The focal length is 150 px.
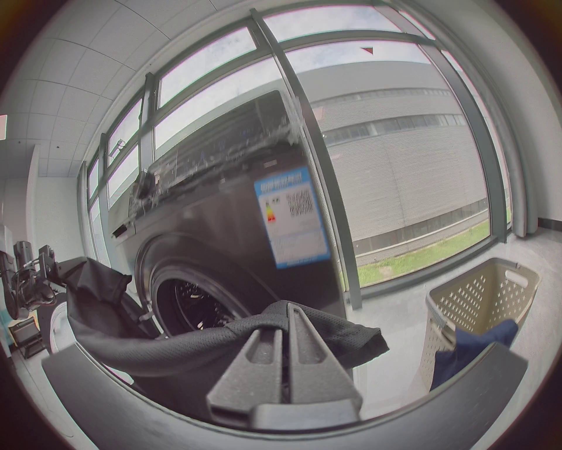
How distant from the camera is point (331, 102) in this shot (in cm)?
82.3

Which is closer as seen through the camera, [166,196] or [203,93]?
[166,196]

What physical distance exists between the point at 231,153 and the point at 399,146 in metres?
1.071

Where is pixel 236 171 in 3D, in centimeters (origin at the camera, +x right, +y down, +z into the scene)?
(-5.7, -6.8, 18.2)

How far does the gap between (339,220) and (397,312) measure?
2.039 ft

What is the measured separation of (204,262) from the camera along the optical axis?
0.225 metres

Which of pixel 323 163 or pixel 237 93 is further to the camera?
pixel 237 93

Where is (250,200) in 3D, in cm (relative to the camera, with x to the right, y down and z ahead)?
(-3.7, -3.0, 18.4)

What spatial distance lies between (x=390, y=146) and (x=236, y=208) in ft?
3.458

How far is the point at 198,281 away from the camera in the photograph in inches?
8.99

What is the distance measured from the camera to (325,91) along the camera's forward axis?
32.04 inches

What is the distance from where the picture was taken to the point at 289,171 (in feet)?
0.555

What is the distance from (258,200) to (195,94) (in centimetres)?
164.8

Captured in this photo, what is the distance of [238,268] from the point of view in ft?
0.674

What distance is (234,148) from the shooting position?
172 millimetres

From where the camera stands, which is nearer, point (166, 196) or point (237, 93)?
point (166, 196)

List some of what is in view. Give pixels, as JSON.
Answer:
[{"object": "clothes", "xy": [468, 351]}, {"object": "laundry basket", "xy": [479, 296]}]

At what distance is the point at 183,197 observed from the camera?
20.6cm
